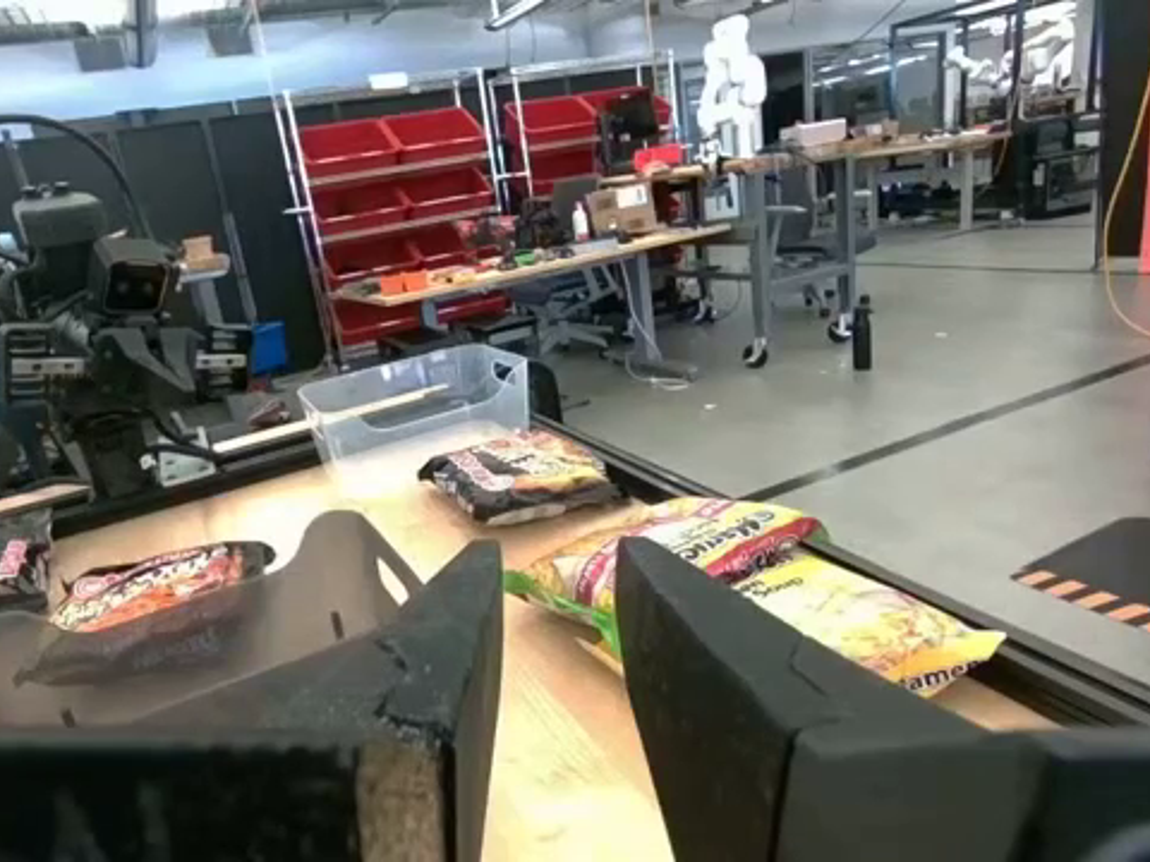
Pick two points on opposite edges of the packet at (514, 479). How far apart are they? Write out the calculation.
Real span ≈ 11.4 cm
Edges: (450, 497), (598, 457)
Apparent span = √((598 − 450)² + (497 − 457)²) = 153 px
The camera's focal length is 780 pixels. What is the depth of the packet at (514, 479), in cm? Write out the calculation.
Depth = focal length × real span / apparent span = 780 × 11.4 / 153 = 58.1 cm
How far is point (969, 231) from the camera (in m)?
5.899
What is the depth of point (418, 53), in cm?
485.5
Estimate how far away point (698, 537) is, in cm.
40.0
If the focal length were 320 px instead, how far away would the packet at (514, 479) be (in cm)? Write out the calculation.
Depth = focal length × real span / apparent span = 320 × 11.4 / 153 = 23.8 cm
